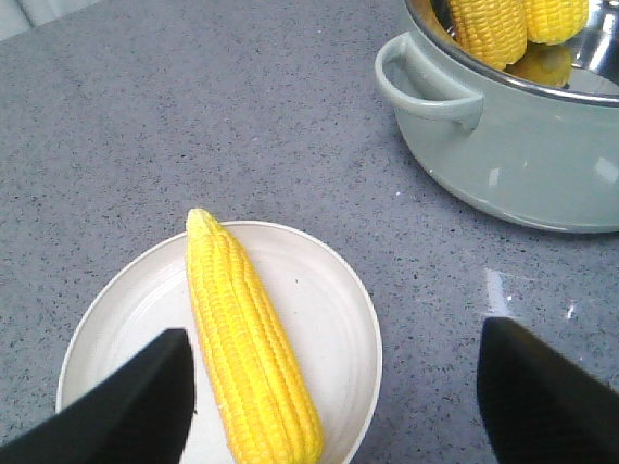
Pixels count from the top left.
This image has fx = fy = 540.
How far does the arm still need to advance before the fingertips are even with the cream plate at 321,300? approximately 21 centimetres
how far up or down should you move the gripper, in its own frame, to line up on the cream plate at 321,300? down: 11 centimetres
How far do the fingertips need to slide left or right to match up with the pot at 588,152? right: 14 centimetres
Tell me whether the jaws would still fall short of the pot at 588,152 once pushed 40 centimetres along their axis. no
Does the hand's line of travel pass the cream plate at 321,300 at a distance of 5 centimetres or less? no
